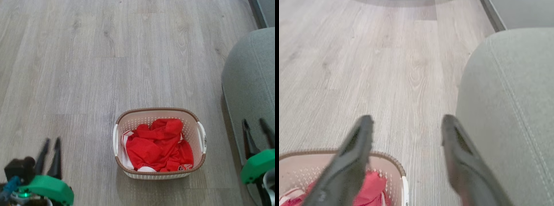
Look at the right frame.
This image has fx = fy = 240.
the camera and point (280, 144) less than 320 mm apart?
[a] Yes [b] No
[b]

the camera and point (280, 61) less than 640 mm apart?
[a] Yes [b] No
[b]

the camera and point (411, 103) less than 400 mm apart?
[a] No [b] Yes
[a]

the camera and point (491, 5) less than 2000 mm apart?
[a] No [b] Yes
[b]

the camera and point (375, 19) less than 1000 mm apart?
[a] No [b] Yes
[a]

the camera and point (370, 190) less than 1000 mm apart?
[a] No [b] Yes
[b]

